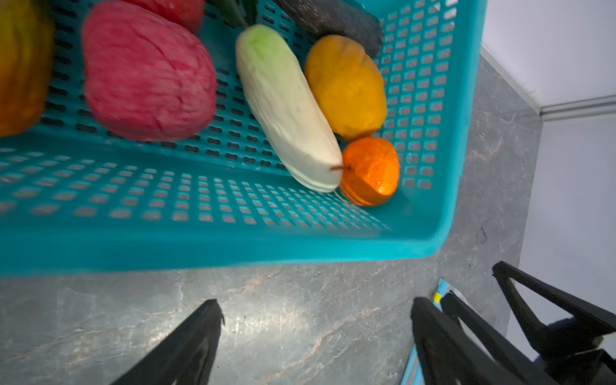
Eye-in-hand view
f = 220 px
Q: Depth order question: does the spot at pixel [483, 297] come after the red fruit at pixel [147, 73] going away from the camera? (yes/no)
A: Yes
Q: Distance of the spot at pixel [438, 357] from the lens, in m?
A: About 0.077 m
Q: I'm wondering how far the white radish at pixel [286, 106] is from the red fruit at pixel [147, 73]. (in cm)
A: About 8.2 cm
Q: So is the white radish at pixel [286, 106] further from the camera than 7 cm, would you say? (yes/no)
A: Yes
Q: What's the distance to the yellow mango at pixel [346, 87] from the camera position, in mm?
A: About 172 mm
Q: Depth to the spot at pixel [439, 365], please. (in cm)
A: About 7.8 cm
